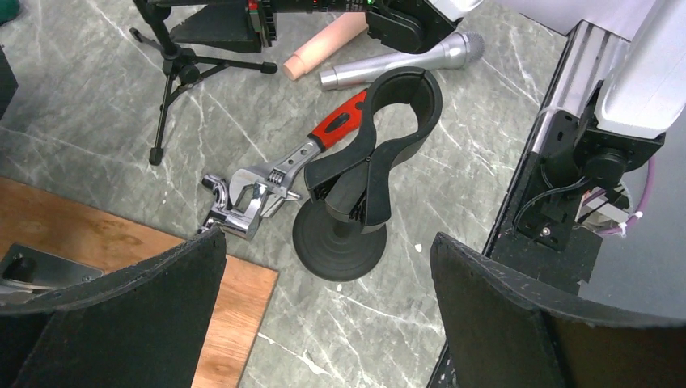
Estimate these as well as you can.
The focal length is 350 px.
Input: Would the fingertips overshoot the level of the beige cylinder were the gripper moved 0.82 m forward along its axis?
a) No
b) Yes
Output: b
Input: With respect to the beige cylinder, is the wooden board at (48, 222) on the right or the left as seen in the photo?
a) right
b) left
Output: b
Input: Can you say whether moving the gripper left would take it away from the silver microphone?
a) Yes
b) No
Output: a
